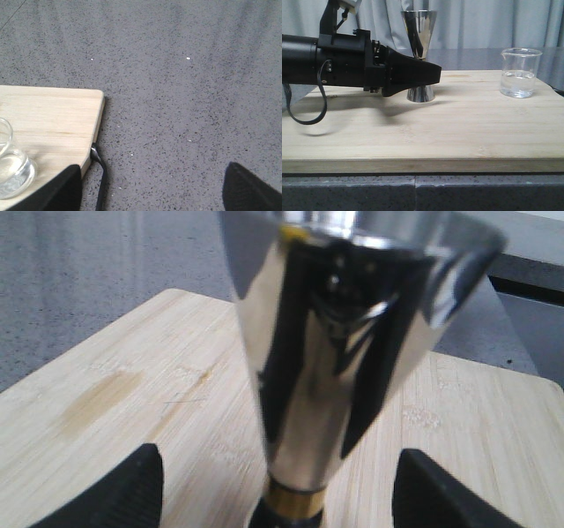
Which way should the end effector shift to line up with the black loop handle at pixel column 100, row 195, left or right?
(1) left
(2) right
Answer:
1
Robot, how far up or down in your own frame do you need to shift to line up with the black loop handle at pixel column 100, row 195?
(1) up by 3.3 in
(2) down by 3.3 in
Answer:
2
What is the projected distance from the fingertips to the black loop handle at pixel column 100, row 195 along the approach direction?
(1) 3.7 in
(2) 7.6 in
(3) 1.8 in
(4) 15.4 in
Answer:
1
